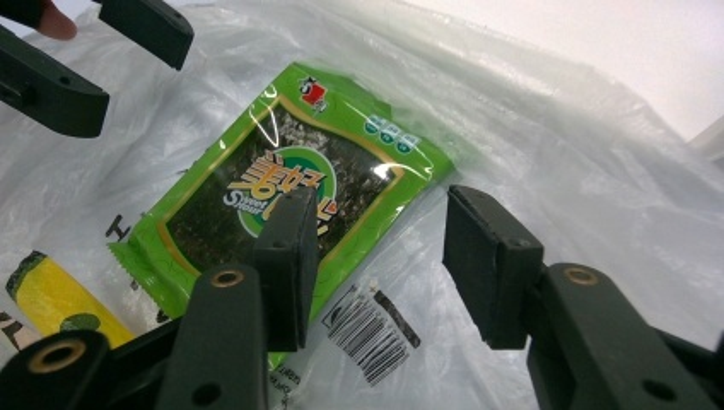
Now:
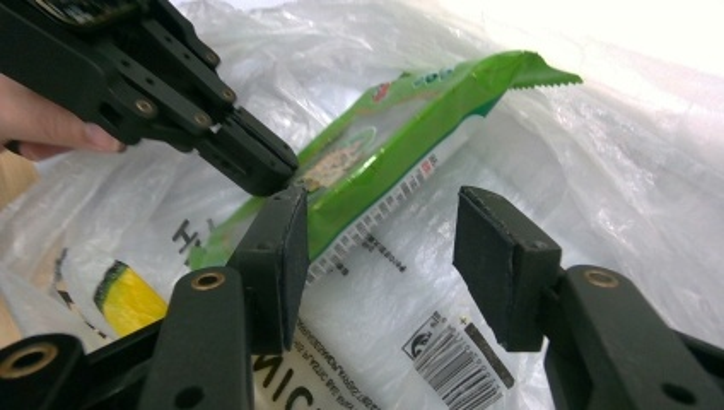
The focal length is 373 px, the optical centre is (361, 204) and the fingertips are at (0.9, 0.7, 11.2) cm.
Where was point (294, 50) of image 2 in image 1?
[225, 47]
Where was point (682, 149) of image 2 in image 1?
[550, 128]
